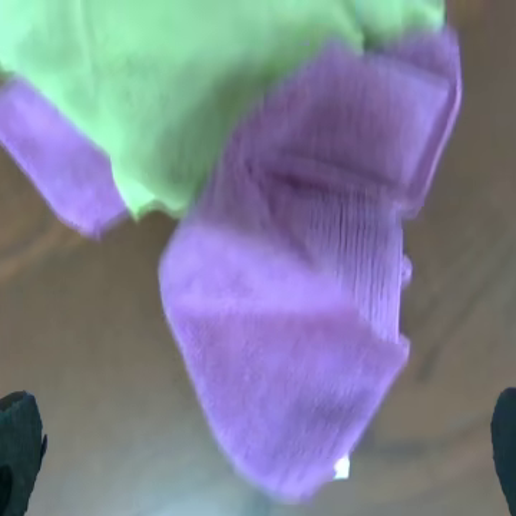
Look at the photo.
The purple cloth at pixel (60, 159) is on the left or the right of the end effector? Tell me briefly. Looks like left.
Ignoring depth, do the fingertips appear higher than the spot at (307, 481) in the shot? Yes.
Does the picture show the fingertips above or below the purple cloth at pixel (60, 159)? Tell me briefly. The fingertips appear below the purple cloth at pixel (60, 159) in the picture.
